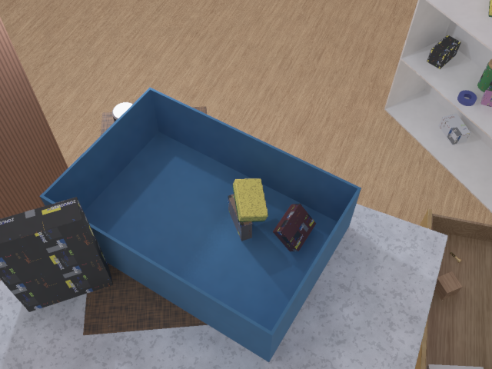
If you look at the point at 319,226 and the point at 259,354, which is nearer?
the point at 259,354

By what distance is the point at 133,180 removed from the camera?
1.423 meters

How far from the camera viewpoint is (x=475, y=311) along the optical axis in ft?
5.236

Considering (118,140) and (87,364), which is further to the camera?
(118,140)

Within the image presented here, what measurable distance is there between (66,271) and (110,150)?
345 millimetres

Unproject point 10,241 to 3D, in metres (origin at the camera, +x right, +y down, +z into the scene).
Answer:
(-0.434, 0.104, 0.985)

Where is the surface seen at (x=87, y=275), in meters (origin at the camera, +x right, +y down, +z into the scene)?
(-0.350, 0.201, 1.179)

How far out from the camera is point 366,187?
7.568 ft

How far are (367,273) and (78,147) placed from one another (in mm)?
1603

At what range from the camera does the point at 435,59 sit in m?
2.248

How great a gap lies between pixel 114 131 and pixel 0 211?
0.615m

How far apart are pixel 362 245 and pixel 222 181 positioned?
1.301 feet

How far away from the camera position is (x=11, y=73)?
1529 millimetres

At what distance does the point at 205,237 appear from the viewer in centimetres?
132.5

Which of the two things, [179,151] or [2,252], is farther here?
[179,151]

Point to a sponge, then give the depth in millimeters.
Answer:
(250, 200), 1267 millimeters

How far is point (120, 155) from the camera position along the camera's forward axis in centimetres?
139.9

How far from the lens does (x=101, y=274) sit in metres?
1.199
